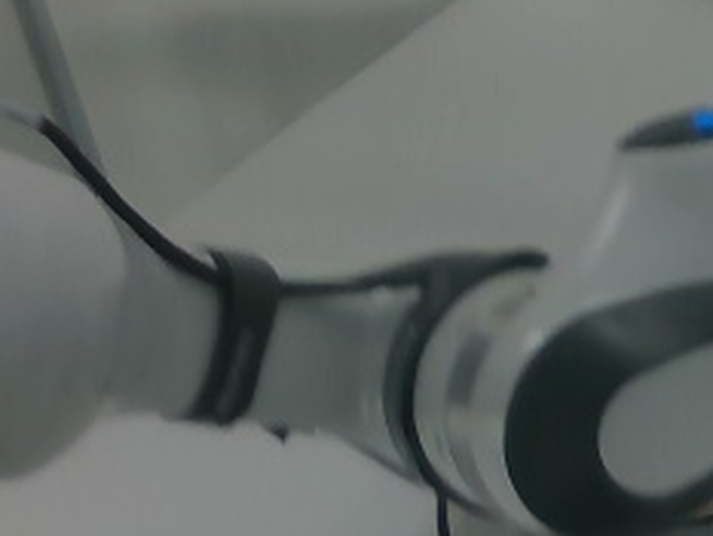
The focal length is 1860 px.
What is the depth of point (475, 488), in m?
0.66
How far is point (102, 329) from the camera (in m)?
0.55
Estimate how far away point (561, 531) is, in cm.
63.7
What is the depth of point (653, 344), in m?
0.62
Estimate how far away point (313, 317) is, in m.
0.69
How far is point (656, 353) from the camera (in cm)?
61.9
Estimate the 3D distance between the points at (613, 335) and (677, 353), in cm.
2.2
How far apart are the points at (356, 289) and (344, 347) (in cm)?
2.3
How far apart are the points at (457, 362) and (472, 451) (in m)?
0.03
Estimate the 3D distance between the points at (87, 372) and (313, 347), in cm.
15.8
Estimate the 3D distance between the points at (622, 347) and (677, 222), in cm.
5.4
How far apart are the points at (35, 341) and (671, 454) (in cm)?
21.7
